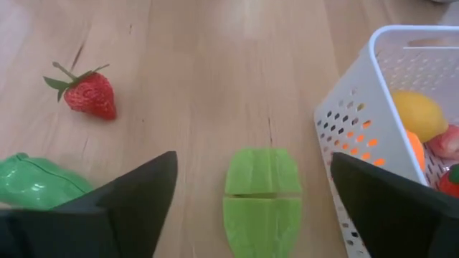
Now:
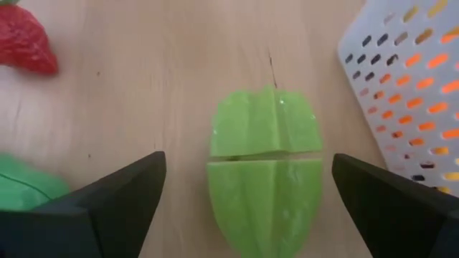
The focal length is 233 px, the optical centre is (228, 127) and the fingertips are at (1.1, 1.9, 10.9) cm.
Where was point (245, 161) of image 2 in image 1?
[249, 198]
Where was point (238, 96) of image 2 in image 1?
[245, 152]
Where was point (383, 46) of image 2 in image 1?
[337, 121]
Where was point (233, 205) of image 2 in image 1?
[239, 229]
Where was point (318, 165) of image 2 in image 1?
[298, 203]
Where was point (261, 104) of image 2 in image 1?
[261, 159]
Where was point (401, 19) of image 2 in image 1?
[356, 108]
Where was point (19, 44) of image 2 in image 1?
[99, 100]
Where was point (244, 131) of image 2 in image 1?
[248, 177]
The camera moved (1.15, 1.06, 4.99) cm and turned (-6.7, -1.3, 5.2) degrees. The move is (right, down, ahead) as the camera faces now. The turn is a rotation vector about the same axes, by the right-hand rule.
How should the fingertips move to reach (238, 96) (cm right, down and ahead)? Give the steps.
Match in image 1: (245, 152)
Lens distortion: small
Without the rotation = (245, 152) rotated by (6.7, 1.3, -5.2) degrees = (251, 123)
Disparity in y = 123 − 96 = 27 px
Pixels from centre = 123 − 127 = -4 px
Depth = (focal length × move down − pixels from centre × move ahead) ÷ disparity = (233 × 1.06 − (-4) × 4.99) ÷ 27 = (246.98 − (-19.96)) ÷ 27 = 266.94 ÷ 27 = 9.9 cm
Right of the camera = (x − centre x) × depth ÷ focal length = (238 − 228) × 9.9 ÷ 233 = 0.4 cm
Down from the camera = (y − centre y) × depth ÷ focal length = (96 − 127) × 9.9 ÷ 233 = -1.3 cm
From the fingertips = (right, down, depth) − fingertips = (0.4, -1.3, 9.9) − (1.1, 1.9, 10.9) = (-0.7, -3.2, -1.0) cm
Would closing now pinch that exact spot? no
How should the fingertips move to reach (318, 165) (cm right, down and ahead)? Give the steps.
Match in image 1: (298, 203)
Lens distortion: small, but the shift is too small to rely on once the turn is undone
Depth by eye ≈ 9.8 cm
Right of the camera = (x − centre x) × depth ÷ focal length = (318 − 228) × 9.8 ÷ 233 = 3.8 cm
Down from the camera = (y − centre y) × depth ÷ focal length = (165 − 127) × 9.8 ÷ 233 = 1.6 cm
From the fingertips = (right, down, depth) − fingertips = (3.8, 1.6, 9.8) − (1.1, 1.9, 10.9) = (2.7, -0.3, -1.1) cm
Would closing now pinch that exact spot? maybe
